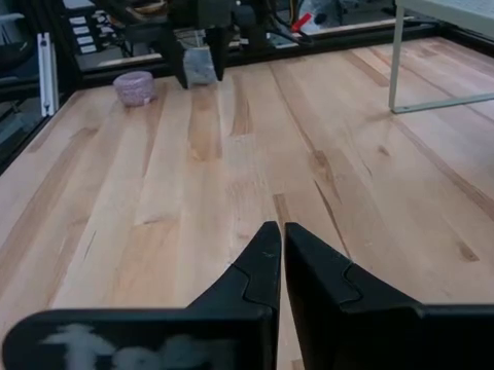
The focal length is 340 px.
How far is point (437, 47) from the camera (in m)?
0.604
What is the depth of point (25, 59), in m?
2.151
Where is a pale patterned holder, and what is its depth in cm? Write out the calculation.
Pixel: (135, 83)
Edges: (115, 89), (153, 89)
Size in the image = 153 − 115 = 38 px
Physical size ≈ 5.8 cm
Depth = focal length × physical size ÷ size in the image = 340 × 5.8 ÷ 38 = 51.9 cm
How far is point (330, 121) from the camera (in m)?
0.421
